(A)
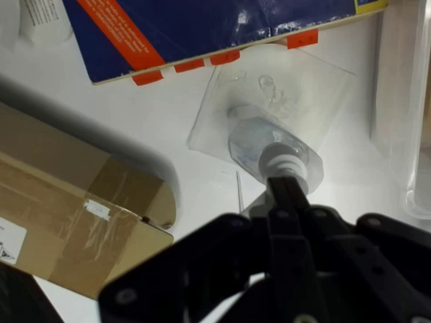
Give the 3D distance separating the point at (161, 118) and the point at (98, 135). approximately 67 millimeters
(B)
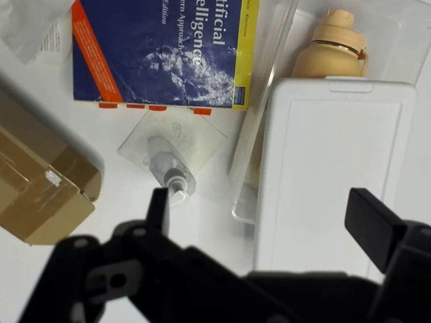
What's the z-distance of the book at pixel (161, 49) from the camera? approximately 439 millimeters
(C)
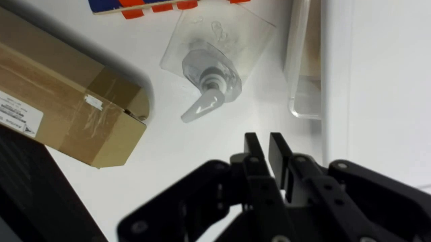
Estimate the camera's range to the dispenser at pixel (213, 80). approximately 233 millimeters
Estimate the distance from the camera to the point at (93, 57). approximately 356 millimeters
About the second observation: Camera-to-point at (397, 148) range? approximately 464 millimeters
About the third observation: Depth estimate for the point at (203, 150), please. approximately 430 millimeters
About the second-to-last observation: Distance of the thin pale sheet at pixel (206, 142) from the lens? approximately 533 millimeters
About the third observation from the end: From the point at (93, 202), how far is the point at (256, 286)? approximately 228 millimeters
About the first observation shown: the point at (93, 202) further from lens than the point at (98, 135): nope
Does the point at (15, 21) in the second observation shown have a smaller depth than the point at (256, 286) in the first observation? nope
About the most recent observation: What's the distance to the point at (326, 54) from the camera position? approximately 246 millimeters
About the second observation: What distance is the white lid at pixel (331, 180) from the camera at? approximately 456 millimeters
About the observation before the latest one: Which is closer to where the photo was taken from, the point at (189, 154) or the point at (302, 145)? the point at (302, 145)
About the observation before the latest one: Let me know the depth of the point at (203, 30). approximately 447 millimeters
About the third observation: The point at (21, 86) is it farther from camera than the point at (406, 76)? yep
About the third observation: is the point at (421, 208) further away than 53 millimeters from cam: yep
